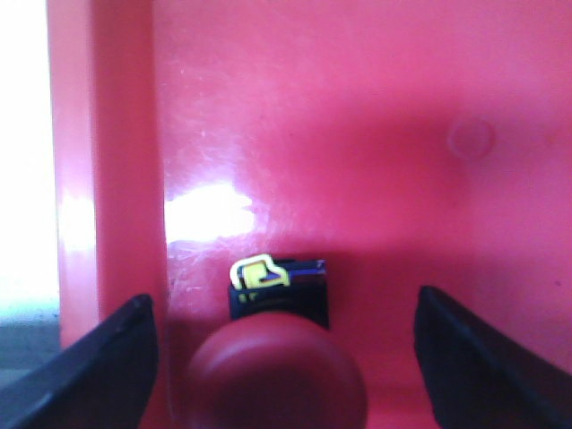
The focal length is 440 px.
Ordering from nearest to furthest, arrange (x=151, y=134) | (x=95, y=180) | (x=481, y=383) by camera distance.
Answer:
(x=481, y=383)
(x=95, y=180)
(x=151, y=134)

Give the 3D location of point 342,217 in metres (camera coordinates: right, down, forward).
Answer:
(0.021, 0.001, 0.164)

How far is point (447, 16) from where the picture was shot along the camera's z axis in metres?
0.159

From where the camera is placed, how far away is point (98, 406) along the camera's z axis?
0.277 feet

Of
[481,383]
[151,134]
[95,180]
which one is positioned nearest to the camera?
[481,383]

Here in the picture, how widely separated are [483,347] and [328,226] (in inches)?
3.31

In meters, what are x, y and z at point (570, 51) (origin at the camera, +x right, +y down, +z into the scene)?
(0.102, -0.059, 0.159)

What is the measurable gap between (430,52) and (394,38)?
14 mm

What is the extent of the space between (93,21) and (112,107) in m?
0.026

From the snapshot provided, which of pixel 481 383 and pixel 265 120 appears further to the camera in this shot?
pixel 265 120

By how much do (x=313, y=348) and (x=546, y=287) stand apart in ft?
0.391

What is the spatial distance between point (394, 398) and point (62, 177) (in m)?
0.139

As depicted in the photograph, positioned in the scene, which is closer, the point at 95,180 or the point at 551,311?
the point at 95,180

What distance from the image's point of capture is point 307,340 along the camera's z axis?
88mm

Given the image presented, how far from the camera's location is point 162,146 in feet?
0.531

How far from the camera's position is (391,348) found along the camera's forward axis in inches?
6.56

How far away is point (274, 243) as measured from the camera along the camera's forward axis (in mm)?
165

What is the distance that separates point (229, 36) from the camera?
0.160 metres

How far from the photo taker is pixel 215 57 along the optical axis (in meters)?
0.160

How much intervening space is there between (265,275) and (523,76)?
0.118 metres

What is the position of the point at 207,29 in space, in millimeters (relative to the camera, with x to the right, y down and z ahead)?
(-28, -67, 159)

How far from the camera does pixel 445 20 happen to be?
0.521ft
